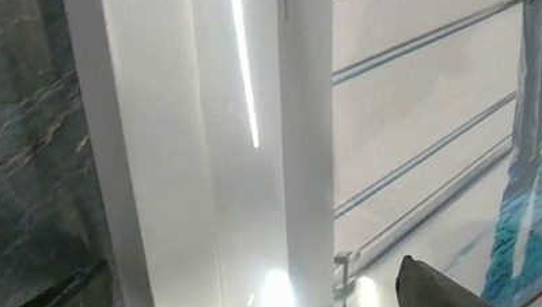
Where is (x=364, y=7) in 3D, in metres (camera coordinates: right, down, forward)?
(0.027, -0.041, 0.171)

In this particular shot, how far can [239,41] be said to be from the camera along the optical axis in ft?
0.483

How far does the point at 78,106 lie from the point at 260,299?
80mm

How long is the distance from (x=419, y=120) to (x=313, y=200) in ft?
0.166

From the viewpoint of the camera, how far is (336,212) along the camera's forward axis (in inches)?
7.45

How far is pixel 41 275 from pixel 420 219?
13.8 centimetres

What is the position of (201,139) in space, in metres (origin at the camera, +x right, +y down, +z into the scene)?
(-0.017, -0.003, 0.141)

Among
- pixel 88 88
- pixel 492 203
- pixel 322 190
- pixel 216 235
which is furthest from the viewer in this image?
pixel 492 203

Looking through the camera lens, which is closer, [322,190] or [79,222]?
[79,222]

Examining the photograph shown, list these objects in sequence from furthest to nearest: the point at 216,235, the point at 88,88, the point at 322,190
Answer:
the point at 322,190, the point at 216,235, the point at 88,88

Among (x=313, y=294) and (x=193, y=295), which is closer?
(x=193, y=295)

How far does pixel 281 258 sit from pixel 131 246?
0.053 m

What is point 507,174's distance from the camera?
9.99 inches

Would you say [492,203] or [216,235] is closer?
[216,235]

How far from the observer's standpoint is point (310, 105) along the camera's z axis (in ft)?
0.554

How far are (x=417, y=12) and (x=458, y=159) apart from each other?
6.6 cm

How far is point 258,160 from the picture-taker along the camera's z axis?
0.162 metres

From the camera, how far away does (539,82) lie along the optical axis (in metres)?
0.248

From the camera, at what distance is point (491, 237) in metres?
0.261

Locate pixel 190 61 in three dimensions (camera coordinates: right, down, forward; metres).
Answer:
(-0.018, -0.020, 0.134)

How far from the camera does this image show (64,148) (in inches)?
5.34

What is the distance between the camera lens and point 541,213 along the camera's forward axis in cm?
28.9

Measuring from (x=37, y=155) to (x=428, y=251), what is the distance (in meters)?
0.157
